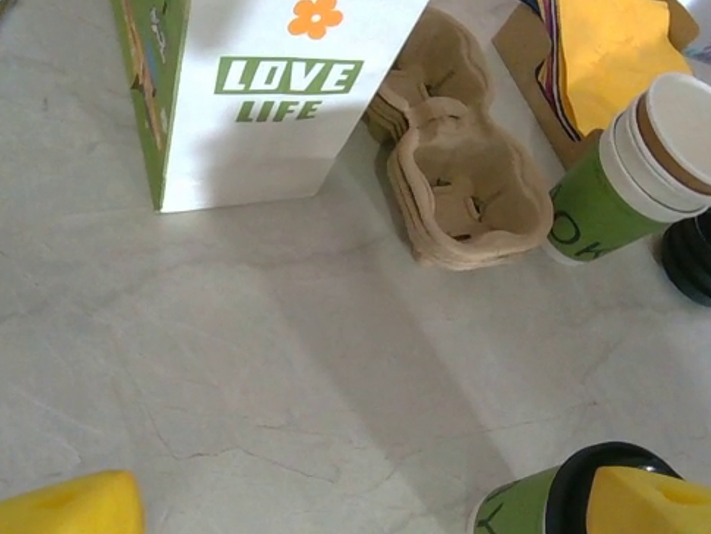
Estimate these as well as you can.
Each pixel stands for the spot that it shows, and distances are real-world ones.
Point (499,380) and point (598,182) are 6.0 inches apart.
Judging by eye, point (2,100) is 14.5 inches from the camera.
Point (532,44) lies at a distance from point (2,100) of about 16.5 inches.
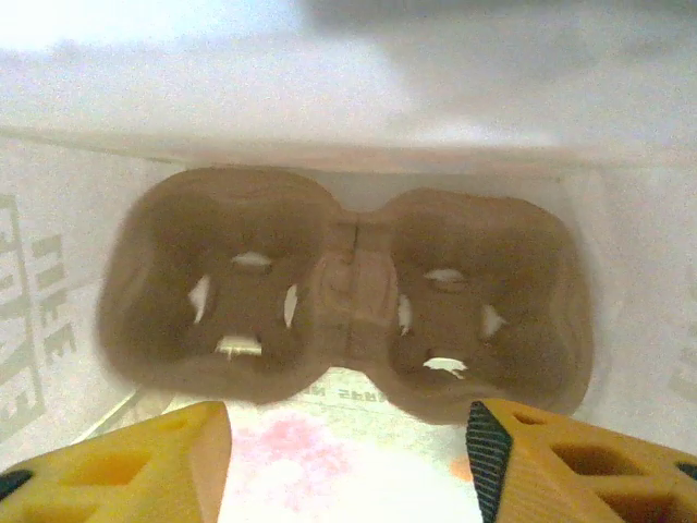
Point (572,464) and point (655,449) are 0.5 inches apart.
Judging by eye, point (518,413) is 3.2 inches from the camera.
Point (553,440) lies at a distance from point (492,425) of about 0.5 inches.
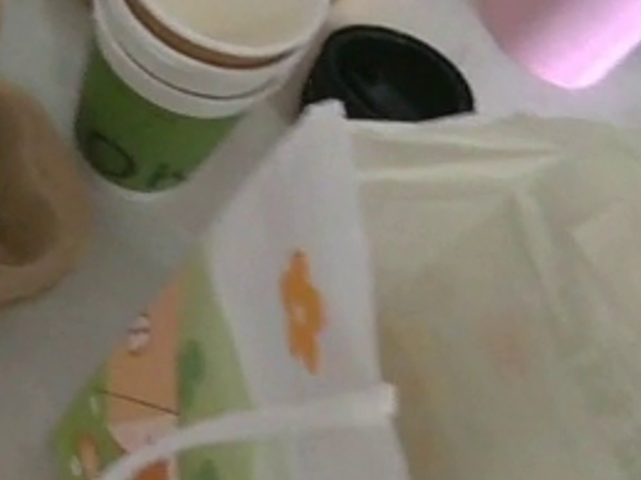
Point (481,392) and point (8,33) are 11.9 inches apart.
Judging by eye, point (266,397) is 8.9 inches from the camera.
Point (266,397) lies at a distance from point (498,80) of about 17.4 inches.
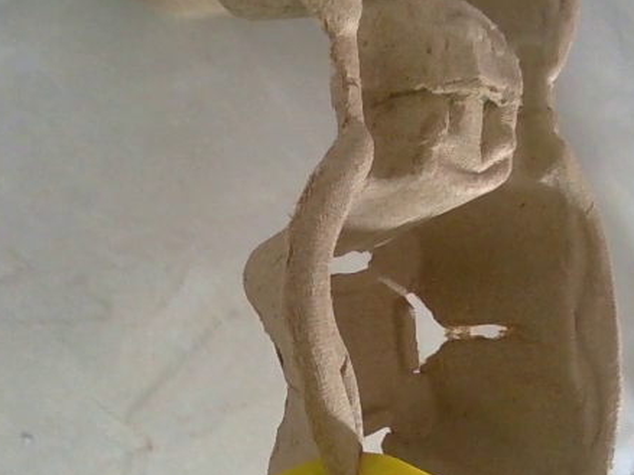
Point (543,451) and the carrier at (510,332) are 1.2 inches apart.
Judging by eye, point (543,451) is 5.3 inches from the camera.
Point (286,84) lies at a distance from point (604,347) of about 9.0 inches.
